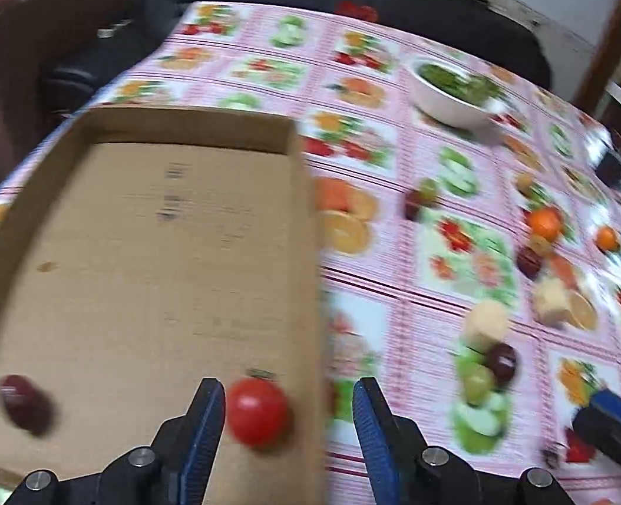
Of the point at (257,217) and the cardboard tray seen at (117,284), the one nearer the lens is the cardboard tray seen at (117,284).
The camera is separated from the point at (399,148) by 37.4 centimeters.
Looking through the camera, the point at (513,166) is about 41.0 centimeters away.
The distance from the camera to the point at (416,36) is 54.2 centimeters.
